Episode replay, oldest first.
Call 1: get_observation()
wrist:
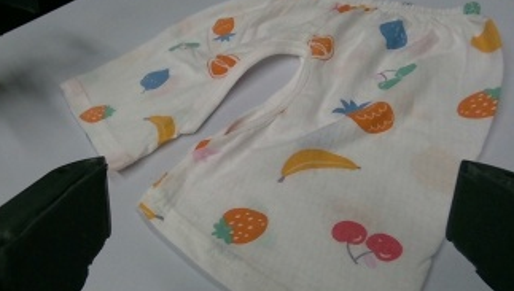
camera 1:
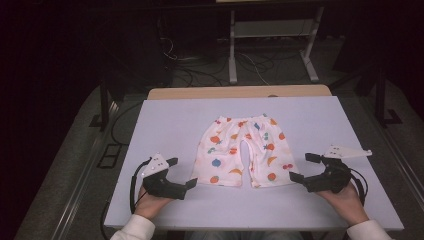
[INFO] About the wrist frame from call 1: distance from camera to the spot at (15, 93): 35.2cm
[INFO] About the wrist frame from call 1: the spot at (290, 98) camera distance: 25.2cm
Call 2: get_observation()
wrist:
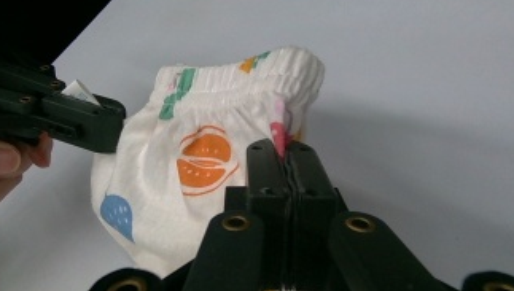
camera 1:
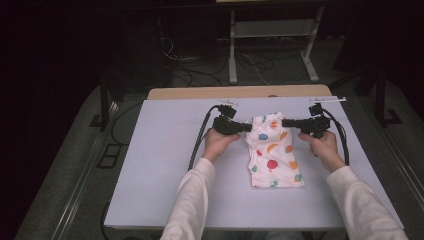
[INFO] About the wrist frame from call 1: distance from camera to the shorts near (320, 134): 22.0cm
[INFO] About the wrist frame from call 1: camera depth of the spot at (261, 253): 18.0cm
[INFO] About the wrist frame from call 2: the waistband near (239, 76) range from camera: 14.6cm
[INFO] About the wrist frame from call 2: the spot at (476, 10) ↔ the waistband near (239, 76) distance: 16.0cm
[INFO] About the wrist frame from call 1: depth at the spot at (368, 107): 23.2cm
